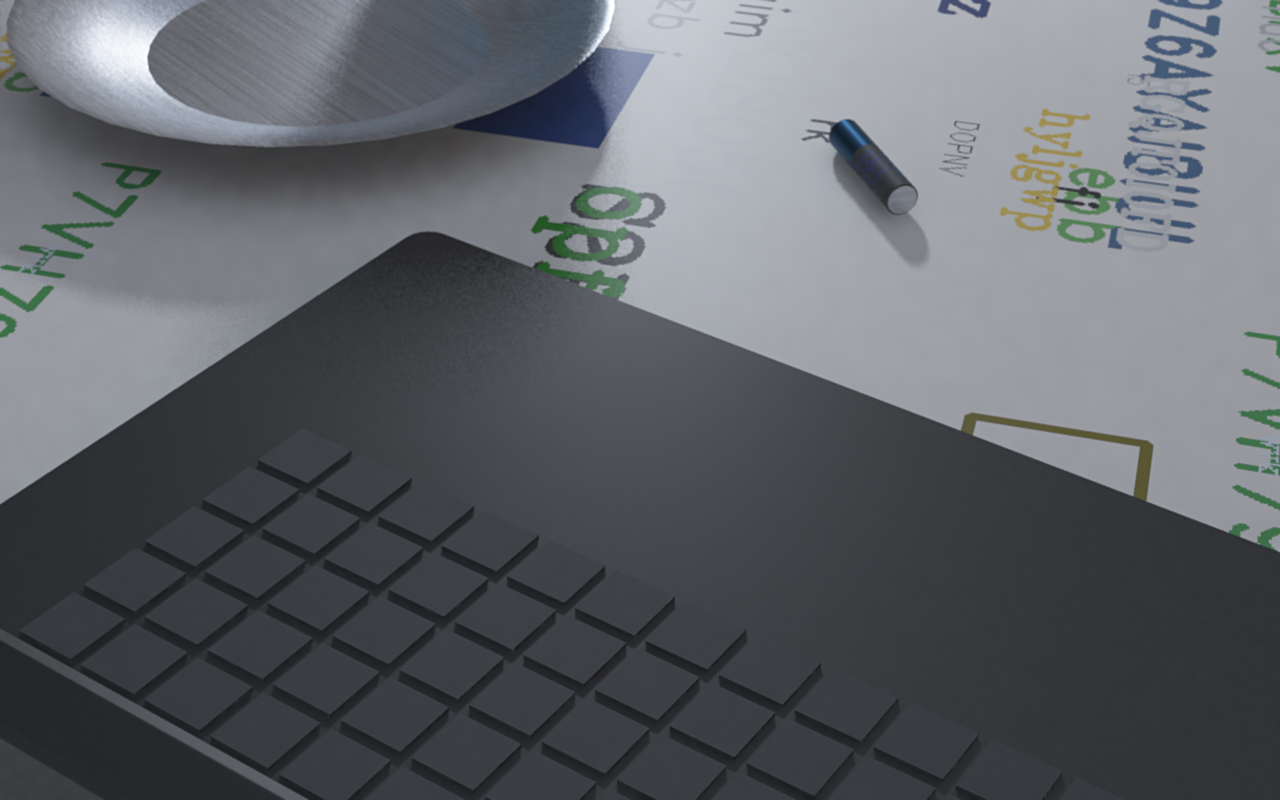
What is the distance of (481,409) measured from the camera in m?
0.54

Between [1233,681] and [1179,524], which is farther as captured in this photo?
[1179,524]

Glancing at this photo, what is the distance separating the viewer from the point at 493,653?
18.31 inches

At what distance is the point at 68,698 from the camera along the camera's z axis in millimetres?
181

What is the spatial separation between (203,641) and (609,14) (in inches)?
12.36

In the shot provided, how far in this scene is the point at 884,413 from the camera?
541 mm

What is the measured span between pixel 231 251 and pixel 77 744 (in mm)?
458

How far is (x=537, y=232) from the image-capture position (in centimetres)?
63.5

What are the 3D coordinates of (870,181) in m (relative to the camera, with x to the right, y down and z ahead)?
(0.070, -0.066, 0.649)

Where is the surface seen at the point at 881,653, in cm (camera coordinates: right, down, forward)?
(5.3, 5.5, 46.8)

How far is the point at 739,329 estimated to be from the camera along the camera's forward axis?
594mm

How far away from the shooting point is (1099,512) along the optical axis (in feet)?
1.67

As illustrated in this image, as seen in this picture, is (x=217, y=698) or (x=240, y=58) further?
(x=240, y=58)

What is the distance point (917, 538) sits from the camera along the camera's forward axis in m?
0.50

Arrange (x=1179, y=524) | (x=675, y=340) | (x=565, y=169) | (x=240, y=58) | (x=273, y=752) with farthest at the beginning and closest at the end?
(x=240, y=58) → (x=565, y=169) → (x=675, y=340) → (x=1179, y=524) → (x=273, y=752)

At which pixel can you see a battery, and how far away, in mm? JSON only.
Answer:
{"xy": [873, 167], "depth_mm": 650}

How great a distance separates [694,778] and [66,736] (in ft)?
0.88

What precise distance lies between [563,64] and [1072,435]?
0.22 metres
